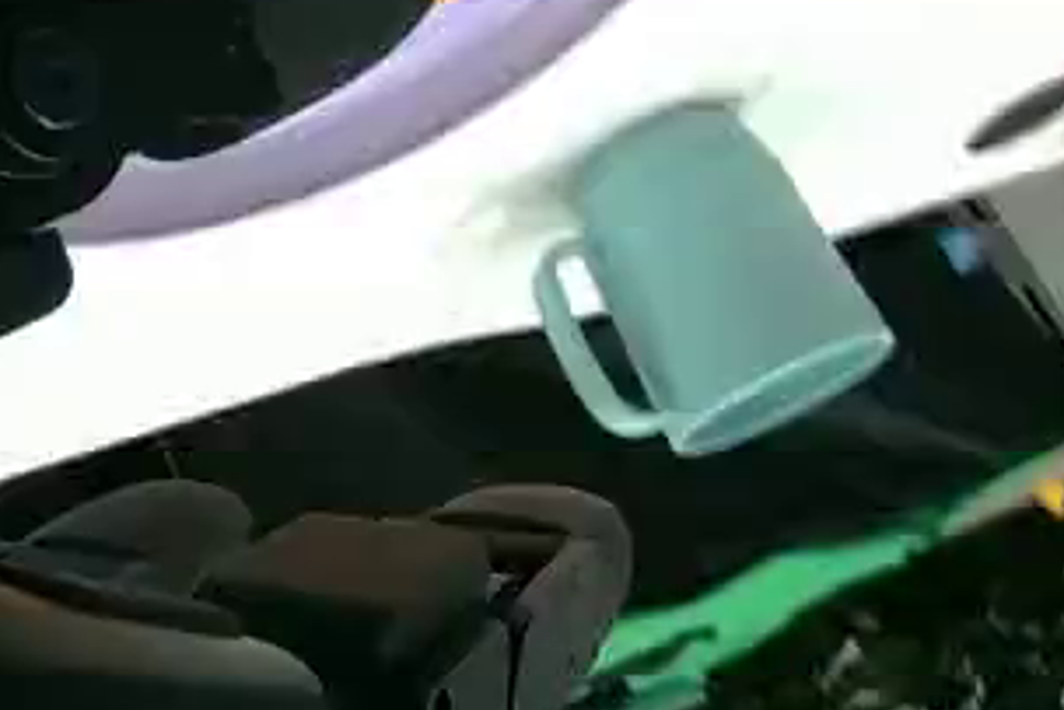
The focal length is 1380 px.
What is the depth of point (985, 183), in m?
0.700
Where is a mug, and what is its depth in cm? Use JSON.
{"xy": [736, 306], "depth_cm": 42.8}
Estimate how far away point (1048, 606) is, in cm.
389.3
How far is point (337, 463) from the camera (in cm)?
86.2
